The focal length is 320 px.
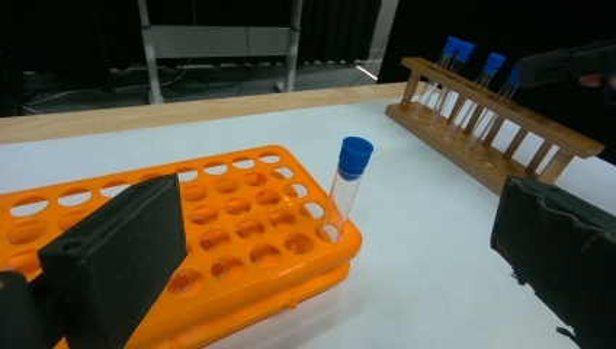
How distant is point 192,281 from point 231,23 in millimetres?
2035

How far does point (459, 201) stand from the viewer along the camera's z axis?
33.2 cm

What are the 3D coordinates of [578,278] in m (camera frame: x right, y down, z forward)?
(0.054, 0.020, 0.061)

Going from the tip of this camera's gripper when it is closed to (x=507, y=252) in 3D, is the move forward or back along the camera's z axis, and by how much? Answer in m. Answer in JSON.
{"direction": "back", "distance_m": 0.032}

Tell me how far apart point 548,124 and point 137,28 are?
2.093 meters

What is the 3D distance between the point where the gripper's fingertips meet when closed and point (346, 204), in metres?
0.072

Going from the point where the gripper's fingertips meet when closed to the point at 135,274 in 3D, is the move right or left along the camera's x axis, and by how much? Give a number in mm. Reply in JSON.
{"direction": "left", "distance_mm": 47}

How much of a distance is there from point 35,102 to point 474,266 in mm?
1931

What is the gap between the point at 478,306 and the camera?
0.232 meters

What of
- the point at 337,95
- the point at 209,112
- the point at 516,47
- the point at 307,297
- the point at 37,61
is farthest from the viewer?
the point at 37,61

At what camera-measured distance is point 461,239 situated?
0.286 meters

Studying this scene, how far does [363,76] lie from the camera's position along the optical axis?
2.484 m

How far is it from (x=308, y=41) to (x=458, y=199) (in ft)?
7.328

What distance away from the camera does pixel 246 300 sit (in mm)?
168

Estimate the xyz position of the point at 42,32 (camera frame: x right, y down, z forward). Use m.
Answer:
(-1.170, -0.629, 1.385)

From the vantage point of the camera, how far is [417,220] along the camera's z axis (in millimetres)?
298

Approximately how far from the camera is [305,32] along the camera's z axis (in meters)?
2.268

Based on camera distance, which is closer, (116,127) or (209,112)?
(116,127)

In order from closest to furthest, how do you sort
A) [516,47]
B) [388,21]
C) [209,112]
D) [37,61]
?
[209,112], [516,47], [37,61], [388,21]

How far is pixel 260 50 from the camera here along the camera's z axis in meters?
1.723

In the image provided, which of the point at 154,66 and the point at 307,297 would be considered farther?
the point at 154,66

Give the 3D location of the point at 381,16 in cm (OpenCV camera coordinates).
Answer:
(61.5, -130.3, 258.4)

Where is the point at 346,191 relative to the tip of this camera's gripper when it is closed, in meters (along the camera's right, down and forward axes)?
(0.011, 0.003, 0.063)

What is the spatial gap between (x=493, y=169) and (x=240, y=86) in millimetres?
1759

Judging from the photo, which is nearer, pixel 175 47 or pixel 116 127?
pixel 116 127

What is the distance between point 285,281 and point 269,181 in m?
0.082

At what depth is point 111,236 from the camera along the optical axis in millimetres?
60
